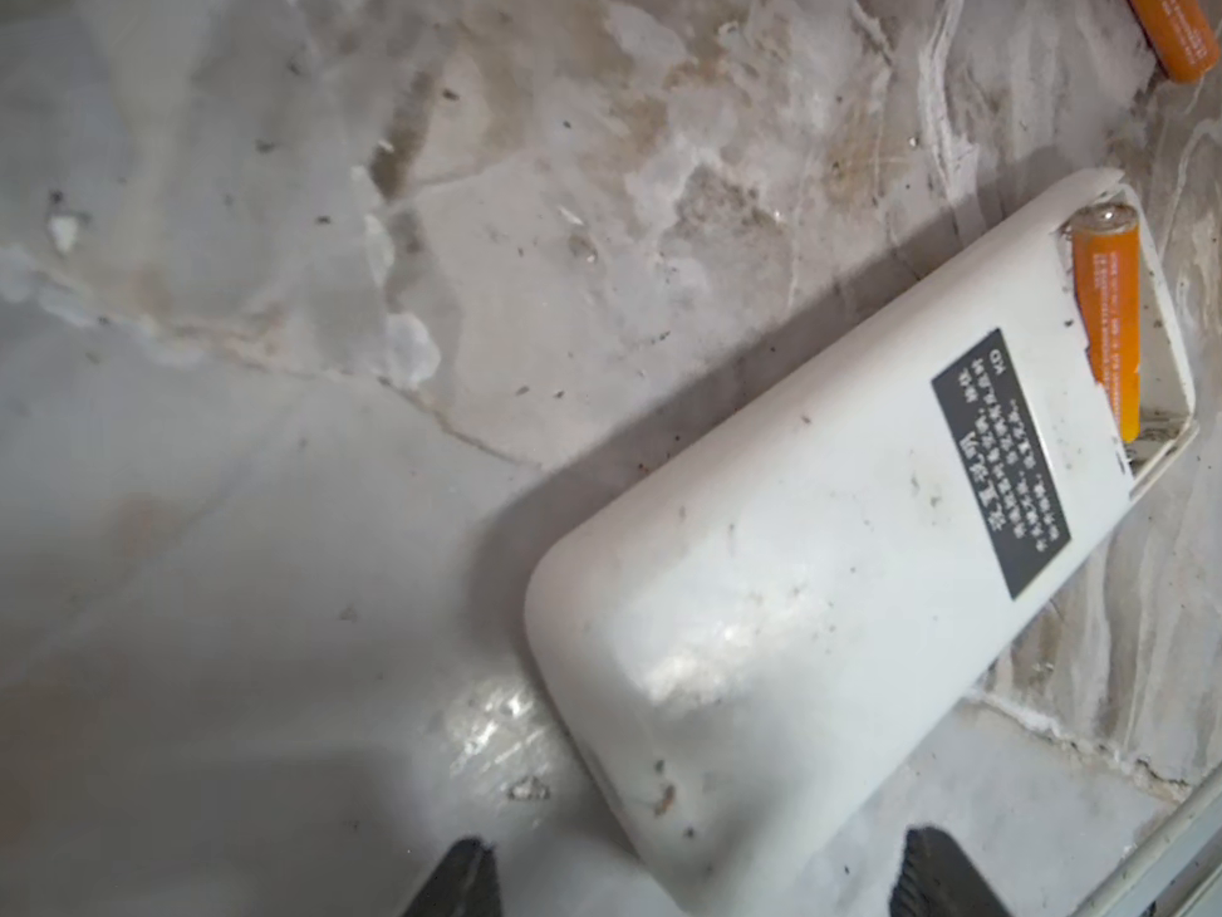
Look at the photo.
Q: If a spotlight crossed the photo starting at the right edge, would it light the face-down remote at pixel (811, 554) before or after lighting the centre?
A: Before.
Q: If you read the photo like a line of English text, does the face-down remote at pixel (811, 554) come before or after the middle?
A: After.
